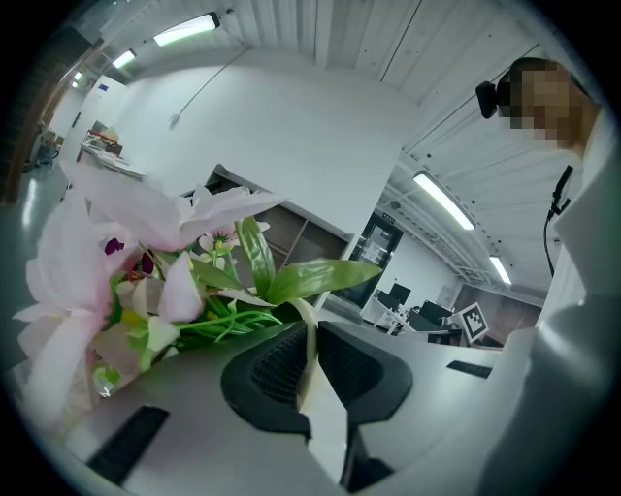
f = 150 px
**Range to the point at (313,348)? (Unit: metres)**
The point at (313,348) sits 0.100 m from the camera.

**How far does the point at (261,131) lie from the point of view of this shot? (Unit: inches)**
Seen from the camera, the point at (261,131) lies at a depth of 34.0 in.

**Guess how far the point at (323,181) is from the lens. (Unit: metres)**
In camera coordinates, the point at (323,181) has a depth of 0.896 m.

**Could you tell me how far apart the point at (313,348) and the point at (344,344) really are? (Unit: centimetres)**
The straight-line distance between the point at (313,348) and the point at (344,344) is 3.5 cm.

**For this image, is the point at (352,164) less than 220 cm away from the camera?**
yes

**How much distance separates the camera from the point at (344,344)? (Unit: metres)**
In camera coordinates, the point at (344,344) has a depth of 0.078 m.

